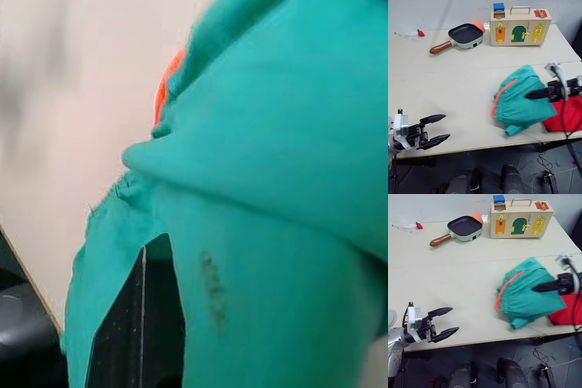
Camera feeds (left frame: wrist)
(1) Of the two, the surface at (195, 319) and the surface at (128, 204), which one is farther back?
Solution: The surface at (128, 204).
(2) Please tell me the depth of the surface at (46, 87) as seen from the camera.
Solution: 0.40 metres.
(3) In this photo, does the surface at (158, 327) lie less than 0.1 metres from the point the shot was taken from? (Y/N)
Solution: Y.
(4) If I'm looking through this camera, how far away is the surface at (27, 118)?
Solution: 0.40 metres.
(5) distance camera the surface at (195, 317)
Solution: 0.06 metres.
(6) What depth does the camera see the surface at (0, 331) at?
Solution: 0.49 metres.
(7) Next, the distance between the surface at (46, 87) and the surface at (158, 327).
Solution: 0.40 metres.
